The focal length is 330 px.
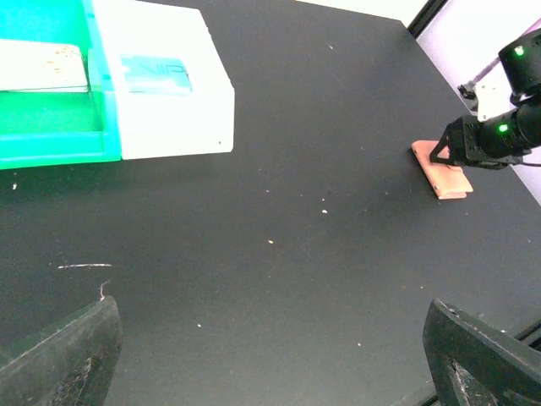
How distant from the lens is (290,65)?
0.556m

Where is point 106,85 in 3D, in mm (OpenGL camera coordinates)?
(-150, 109, -299)

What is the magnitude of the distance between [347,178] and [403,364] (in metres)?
0.244

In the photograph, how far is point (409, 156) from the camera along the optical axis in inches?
21.76

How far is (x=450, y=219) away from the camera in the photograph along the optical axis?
20.11 inches

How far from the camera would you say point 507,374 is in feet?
0.204

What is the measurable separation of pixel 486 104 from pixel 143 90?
0.461 m

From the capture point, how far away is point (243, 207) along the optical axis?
38.4 cm

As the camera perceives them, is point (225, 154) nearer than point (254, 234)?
No

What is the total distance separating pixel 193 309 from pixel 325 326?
139mm

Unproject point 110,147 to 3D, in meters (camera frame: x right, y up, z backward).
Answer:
(-0.155, 0.056, -0.317)

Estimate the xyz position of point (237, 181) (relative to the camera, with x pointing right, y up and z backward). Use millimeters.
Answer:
(-40, 29, -400)

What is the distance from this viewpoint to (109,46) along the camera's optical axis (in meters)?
0.326

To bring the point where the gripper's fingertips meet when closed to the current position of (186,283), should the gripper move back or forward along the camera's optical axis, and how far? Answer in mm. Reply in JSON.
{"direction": "forward", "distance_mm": 223}

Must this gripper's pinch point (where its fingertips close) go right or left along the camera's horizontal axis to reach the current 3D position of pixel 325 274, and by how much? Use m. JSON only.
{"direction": "right", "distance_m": 0.062}

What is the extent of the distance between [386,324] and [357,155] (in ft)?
0.811

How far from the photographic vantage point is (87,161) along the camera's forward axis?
1.041 ft

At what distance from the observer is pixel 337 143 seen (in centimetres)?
50.1

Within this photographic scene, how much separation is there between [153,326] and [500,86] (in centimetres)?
53.6

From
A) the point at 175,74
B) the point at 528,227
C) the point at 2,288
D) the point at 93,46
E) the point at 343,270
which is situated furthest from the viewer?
the point at 528,227

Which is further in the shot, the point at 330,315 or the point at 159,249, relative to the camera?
the point at 330,315

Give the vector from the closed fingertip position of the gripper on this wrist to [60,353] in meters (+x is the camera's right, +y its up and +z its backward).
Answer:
(-0.045, 0.002, 0.026)

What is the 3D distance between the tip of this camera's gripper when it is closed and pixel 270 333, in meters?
0.247

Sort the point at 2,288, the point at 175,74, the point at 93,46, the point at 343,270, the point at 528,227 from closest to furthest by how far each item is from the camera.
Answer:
the point at 2,288 < the point at 93,46 < the point at 343,270 < the point at 175,74 < the point at 528,227

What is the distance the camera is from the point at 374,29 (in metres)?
0.743

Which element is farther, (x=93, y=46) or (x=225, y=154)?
(x=225, y=154)

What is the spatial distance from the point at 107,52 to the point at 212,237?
209 mm
